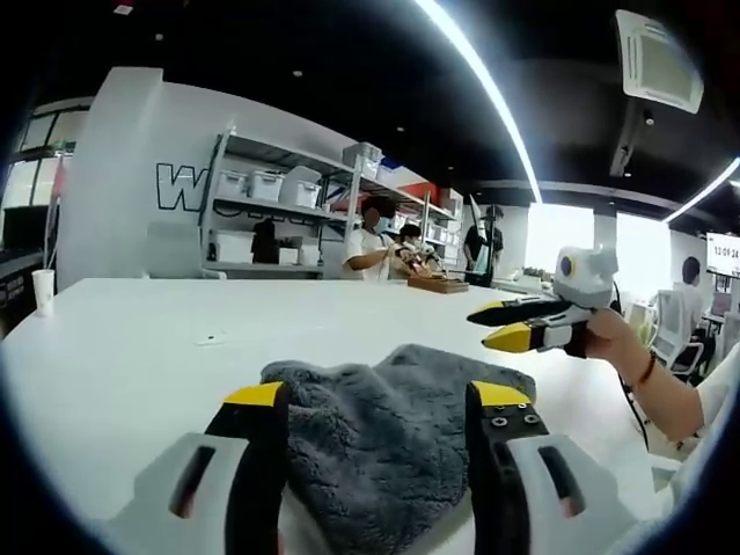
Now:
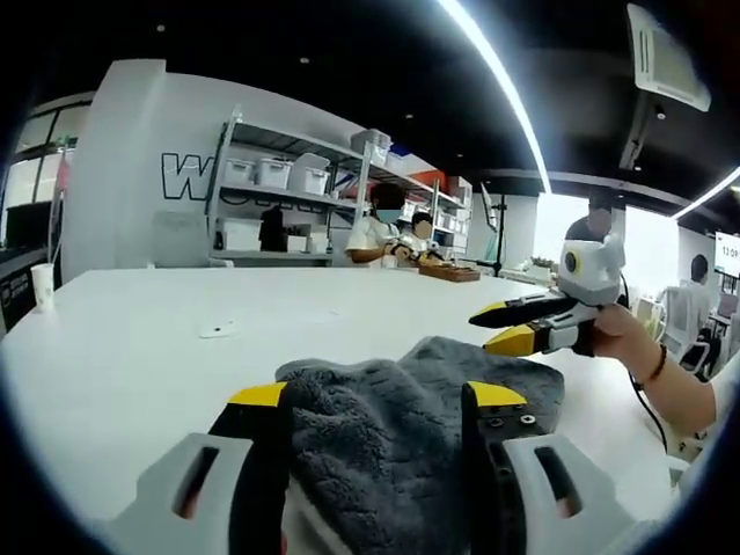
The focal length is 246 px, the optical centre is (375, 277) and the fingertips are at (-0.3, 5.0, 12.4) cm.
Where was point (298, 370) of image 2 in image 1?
[279, 368]
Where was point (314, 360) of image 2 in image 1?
[294, 362]
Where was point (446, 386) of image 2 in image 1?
[417, 388]
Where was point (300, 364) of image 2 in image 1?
[282, 364]
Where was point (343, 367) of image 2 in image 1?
[320, 369]
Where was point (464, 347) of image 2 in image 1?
[438, 353]
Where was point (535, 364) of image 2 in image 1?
[504, 369]
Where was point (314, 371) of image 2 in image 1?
[293, 370]
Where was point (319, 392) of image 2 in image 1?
[297, 388]
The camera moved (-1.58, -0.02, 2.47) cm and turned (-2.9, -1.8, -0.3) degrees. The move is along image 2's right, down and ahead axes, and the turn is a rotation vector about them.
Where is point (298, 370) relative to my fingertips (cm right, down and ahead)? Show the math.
Match in image 1: (279, 368)
Lens distortion: too large to triangulate
Estimated depth ≈ 14.0 cm
Right of the camera ≈ -4.8 cm
Down from the camera ≈ 5.8 cm
From the fingertips = (right, down, depth) - fingertips = (-4.8, 5.8, 14.0) - (-0.3, 5.0, 12.4) = (-4.5, 0.8, 1.6) cm
If I closed now, would that point be between the fingertips? no
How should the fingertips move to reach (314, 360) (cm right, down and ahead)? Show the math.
Match in image 1: (294, 362)
Lens distortion: too large to triangulate
Estimated depth ≈ 15.4 cm
Right of the camera ≈ -4.1 cm
Down from the camera ≈ 5.6 cm
From the fingertips = (right, down, depth) - fingertips = (-4.1, 5.6, 15.4) - (-0.3, 5.0, 12.4) = (-3.8, 0.6, 3.0) cm
If I closed now, would that point be between the fingertips? no
